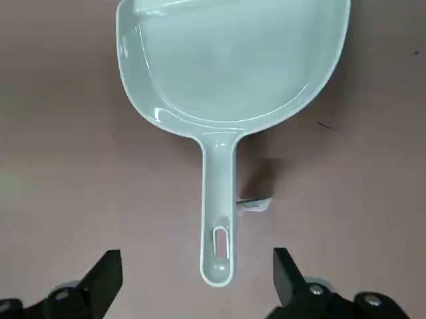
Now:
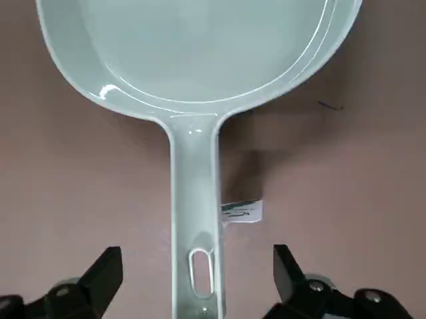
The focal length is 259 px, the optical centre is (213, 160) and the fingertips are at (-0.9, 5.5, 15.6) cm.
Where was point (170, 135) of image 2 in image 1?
[202, 148]
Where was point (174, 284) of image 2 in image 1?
[202, 250]
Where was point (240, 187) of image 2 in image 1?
[256, 186]
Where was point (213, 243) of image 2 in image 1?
[229, 223]
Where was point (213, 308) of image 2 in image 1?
[228, 268]
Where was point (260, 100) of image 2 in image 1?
[268, 123]
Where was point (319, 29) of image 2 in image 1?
[315, 70]
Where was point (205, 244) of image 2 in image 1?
[224, 224]
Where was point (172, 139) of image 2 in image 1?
[204, 150]
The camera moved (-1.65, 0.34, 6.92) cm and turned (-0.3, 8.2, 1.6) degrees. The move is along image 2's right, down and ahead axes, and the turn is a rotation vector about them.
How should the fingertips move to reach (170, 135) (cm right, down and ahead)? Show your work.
In image 1: (202, 148)
Lens distortion: small
Corrected for the turn = (202, 148) rotated by (0.3, -8.2, -1.6) degrees = (164, 147)
Parallax in y = 147 - 135 = 12 px
Pixels from centre = 147 - 160 = -13 px
Depth = (focal length * move down - pixels from centre * move ahead) / parallax = (259 * 0.34 - (-13) * 6.92) / 12 = (88.06 - (-89.96)) / 12 = 178.02 / 12 = 14.8 cm
Right of the camera = (x - centre x) * depth / focal length = (170 - 213) * 14.8 / 259 = -2.5 cm
Down from the camera = (y - centre y) * depth / focal length = (135 - 160) * 14.8 / 259 = -1.4 cm
Offset = (right, down, depth) - fingertips = (-2.5, -1.4, 14.8) - (-0.9, 5.5, 15.6) = (-1.6, -6.9, -0.8) cm
Between the fingers? no
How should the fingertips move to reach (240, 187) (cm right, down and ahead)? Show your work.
In image 1: (256, 186)
Lens distortion: small
Corrected for the turn = (256, 186) rotated by (0.3, -8.2, -1.6) degrees = (219, 184)
Parallax in x = 219 - 240 = -21 px
Pixels from centre = 219 - 213 = 6 px
Depth = (focal length * move right - pixels from centre * move ahead) / parallax = (259 * (-1.65) - 6 * 6.92) / (-21) = (-427.35 - 41.52) / (-21) = -468.87 / (-21) = 22.3 cm
Right of the camera = (x - centre x) * depth / focal length = (240 - 213) * 22.3 / 259 = 2.3 cm
Down from the camera = (y - centre y) * depth / focal length = (187 - 160) * 22.3 / 259 = 2.3 cm
Offset = (right, down, depth) - fingertips = (2.3, 2.3, 22.3) - (-0.9, 5.5, 15.6) = (3.2, -3.2, 6.7) cm
Between the fingers? no
